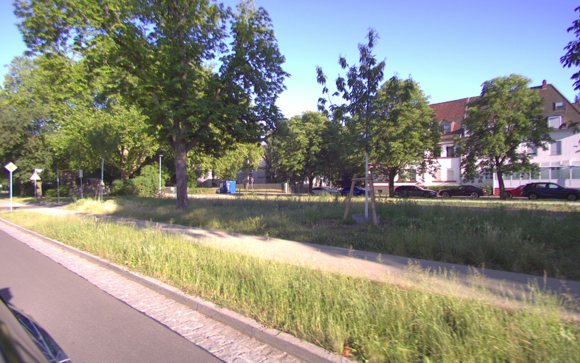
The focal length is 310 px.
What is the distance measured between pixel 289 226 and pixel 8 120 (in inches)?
1307

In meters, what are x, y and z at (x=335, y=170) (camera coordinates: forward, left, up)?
(38.40, -5.56, 1.31)

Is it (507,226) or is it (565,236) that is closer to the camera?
(565,236)

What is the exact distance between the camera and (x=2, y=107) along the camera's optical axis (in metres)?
29.3

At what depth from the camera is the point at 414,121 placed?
101 feet

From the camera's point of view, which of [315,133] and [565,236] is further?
[315,133]

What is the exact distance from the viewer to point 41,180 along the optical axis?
1364 inches

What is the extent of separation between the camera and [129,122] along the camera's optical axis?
33603 millimetres

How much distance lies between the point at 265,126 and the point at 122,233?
10140 mm

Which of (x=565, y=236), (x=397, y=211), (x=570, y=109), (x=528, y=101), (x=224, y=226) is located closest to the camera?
(x=565, y=236)

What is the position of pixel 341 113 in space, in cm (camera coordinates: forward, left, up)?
(892, -149, 191)

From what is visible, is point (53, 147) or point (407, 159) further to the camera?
point (53, 147)

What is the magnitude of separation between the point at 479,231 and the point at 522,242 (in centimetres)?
103

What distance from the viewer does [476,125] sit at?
88.6 feet

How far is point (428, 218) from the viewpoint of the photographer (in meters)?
9.30

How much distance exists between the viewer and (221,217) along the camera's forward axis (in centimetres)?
1218

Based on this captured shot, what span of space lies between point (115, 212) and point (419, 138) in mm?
26629

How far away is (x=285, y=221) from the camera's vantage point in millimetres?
9878

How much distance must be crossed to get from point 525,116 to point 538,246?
25.5 metres

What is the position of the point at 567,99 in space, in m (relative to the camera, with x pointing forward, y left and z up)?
(38.41, -33.84, 9.74)

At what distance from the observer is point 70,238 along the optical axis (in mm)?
8225

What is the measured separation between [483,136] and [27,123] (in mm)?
42080

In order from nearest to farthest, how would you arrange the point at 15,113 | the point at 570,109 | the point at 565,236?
the point at 565,236 → the point at 15,113 → the point at 570,109
